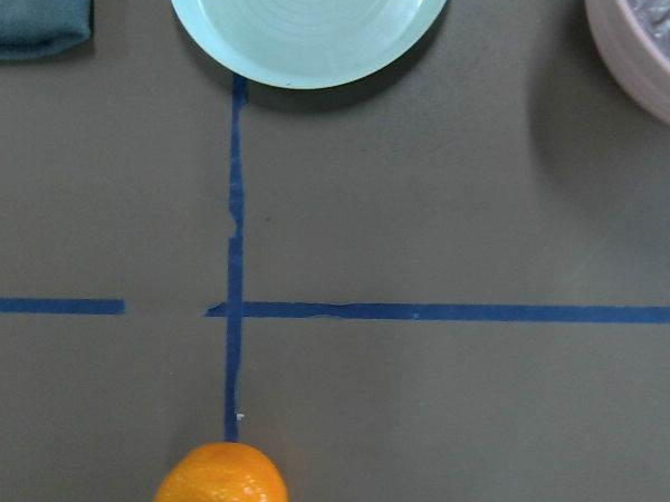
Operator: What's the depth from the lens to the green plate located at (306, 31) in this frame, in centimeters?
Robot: 33.0 centimeters
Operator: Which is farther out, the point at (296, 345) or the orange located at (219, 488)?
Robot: the point at (296, 345)
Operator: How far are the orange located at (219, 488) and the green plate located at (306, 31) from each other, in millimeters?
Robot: 274 millimeters
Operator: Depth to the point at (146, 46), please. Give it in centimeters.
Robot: 34.6 centimeters
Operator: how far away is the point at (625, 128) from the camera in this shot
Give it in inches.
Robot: 12.2 inches
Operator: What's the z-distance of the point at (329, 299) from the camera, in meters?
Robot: 0.322 meters
